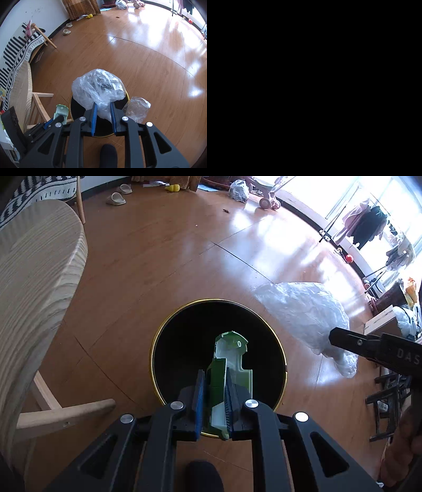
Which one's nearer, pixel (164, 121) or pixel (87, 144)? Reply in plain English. That would be pixel (164, 121).
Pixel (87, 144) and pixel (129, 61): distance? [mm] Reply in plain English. 721 millimeters or so.
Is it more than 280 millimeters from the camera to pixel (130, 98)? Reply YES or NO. YES
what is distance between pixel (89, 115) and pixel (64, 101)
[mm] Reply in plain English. ~649 millimeters
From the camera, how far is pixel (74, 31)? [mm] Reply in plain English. Around 1060 millimeters.
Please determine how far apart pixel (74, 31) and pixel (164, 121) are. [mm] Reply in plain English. 1629 millimeters
